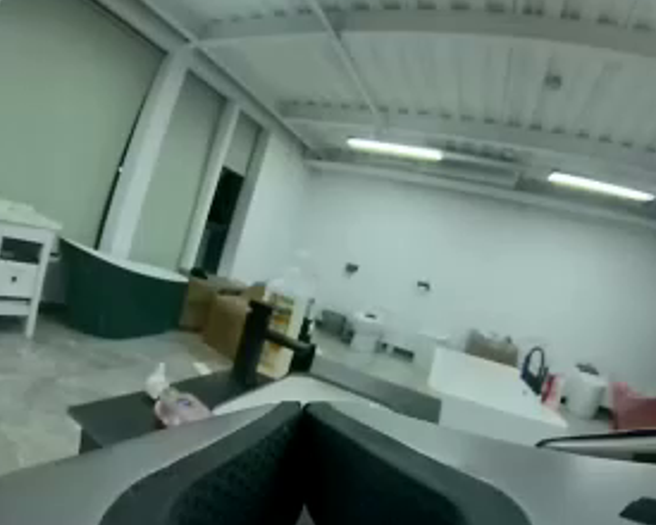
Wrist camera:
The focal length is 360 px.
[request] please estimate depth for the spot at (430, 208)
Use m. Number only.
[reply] 5.03
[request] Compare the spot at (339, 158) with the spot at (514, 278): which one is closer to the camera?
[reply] spot at (514, 278)
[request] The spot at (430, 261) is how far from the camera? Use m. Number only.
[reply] 4.99
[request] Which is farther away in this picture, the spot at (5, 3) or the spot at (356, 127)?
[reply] spot at (356, 127)
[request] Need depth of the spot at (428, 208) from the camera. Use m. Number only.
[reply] 5.04
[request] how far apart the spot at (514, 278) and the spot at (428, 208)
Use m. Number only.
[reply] 1.50
